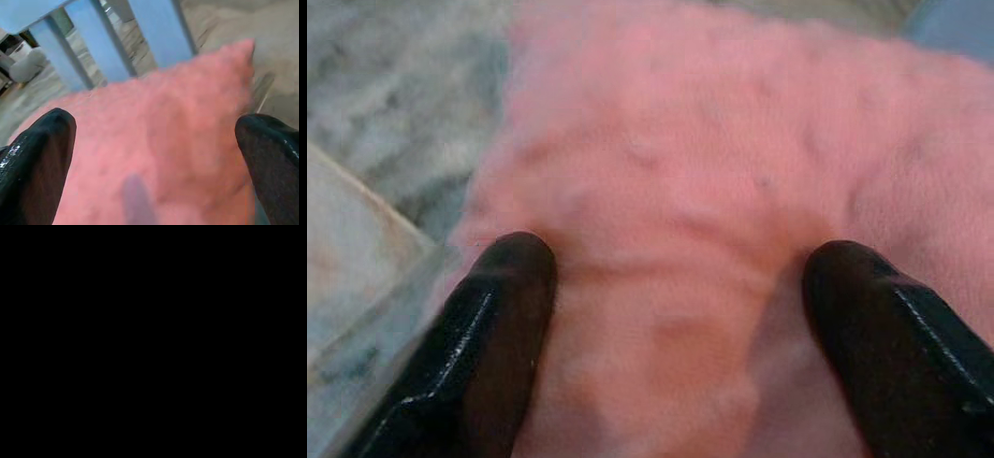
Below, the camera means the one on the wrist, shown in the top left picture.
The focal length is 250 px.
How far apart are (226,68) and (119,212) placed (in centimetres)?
13.7

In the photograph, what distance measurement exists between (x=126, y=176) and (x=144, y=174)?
0.051 ft

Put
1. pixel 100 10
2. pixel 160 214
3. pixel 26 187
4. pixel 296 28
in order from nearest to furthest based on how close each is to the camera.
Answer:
pixel 26 187, pixel 160 214, pixel 100 10, pixel 296 28

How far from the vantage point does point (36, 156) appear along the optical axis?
67mm

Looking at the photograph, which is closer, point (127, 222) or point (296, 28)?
point (127, 222)

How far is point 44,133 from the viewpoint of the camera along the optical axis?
74mm

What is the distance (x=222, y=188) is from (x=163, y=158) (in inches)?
1.57

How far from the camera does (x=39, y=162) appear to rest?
0.068m

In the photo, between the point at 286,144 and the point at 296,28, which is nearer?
the point at 286,144

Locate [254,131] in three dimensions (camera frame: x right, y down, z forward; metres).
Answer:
(0.037, 0.007, 0.091)

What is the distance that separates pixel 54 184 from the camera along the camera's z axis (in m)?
0.081

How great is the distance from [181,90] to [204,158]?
0.221 ft

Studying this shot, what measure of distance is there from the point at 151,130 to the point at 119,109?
0.071 m

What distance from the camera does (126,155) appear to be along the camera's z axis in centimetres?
19.0

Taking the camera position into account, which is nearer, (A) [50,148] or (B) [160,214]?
(A) [50,148]

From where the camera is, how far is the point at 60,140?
8.4 cm

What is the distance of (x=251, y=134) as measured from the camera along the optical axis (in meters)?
0.092

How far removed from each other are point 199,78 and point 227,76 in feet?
0.073

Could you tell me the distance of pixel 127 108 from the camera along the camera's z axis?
24.2cm

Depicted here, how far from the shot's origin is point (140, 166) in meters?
0.175

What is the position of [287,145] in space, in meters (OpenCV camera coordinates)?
(0.039, 0.009, 0.073)

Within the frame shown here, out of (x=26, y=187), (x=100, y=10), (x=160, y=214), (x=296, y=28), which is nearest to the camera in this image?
(x=26, y=187)

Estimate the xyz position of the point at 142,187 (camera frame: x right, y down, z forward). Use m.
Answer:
(-0.005, 0.049, 0.164)
